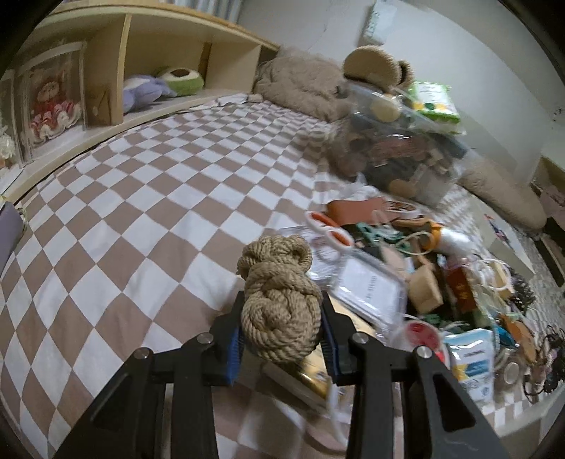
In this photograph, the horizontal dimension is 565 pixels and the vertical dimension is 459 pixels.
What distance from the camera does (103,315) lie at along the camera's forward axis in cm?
11.1

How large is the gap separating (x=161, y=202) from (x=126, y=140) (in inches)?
8.71

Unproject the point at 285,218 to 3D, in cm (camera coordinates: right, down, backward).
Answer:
(0.6, -3.0, -25.9)

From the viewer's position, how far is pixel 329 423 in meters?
0.105

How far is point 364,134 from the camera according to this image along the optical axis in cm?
37.4

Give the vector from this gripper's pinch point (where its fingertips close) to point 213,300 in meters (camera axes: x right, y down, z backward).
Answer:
(-0.050, 0.008, -0.023)

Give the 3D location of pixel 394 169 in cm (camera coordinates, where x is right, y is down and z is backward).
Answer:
(25.4, -16.3, -41.7)

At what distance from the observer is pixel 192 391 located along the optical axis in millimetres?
51

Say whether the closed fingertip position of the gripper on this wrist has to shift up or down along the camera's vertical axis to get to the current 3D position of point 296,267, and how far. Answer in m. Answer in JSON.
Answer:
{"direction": "up", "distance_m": 0.022}

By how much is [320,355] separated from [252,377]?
46mm

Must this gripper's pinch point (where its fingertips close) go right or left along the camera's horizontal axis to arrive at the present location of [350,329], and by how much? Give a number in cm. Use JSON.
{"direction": "right", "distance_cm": 3.0}

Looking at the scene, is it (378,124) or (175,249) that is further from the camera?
(378,124)

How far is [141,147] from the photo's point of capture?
28.8 centimetres

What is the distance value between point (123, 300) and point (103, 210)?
118mm

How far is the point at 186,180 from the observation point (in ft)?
0.834

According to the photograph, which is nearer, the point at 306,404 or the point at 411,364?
the point at 411,364

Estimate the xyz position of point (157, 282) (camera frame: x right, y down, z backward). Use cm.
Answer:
(-9.5, 3.1, -14.7)

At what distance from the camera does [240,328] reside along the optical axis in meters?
0.088

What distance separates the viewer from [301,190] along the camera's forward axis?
330 millimetres

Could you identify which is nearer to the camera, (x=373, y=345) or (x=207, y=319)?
(x=373, y=345)

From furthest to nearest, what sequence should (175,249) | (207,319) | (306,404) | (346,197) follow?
(346,197)
(175,249)
(207,319)
(306,404)

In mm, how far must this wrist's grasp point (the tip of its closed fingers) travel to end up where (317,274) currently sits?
76

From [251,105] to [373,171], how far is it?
51.0cm

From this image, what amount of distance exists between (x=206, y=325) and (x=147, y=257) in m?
0.078

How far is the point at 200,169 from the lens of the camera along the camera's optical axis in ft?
0.928

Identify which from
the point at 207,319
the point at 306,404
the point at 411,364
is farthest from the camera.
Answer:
the point at 207,319

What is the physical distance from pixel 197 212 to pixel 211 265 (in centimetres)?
7.3
